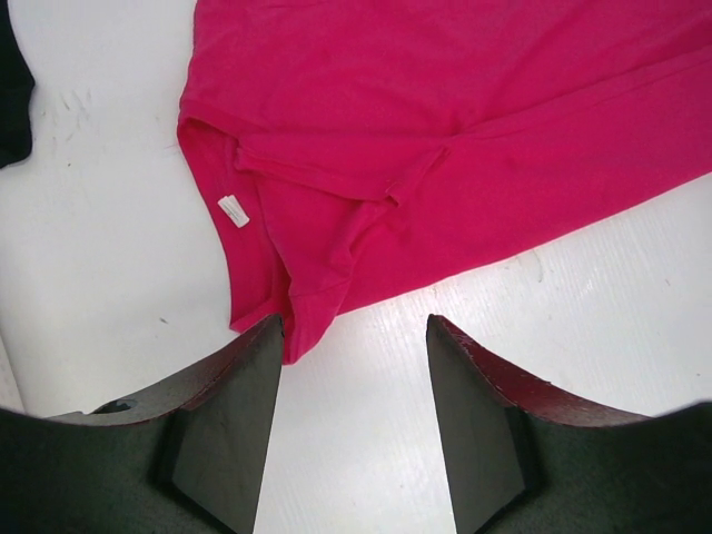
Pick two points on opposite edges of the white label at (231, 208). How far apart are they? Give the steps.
Real span: about 2.6 cm
Opposite edges: (224, 197), (243, 225)
Apparent span = sqrt((243 - 224)^2 + (225 - 197)^2) = 34 px
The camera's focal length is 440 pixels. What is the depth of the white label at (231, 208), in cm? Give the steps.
Distance = focal length * real span / apparent span = 440 * 2.6 / 34 = 33.6 cm
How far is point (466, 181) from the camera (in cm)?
37.4
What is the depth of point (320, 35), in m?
0.382
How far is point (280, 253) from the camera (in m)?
0.345
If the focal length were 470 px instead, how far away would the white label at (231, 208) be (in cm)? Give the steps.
Distance = focal length * real span / apparent span = 470 * 2.6 / 34 = 35.9 cm
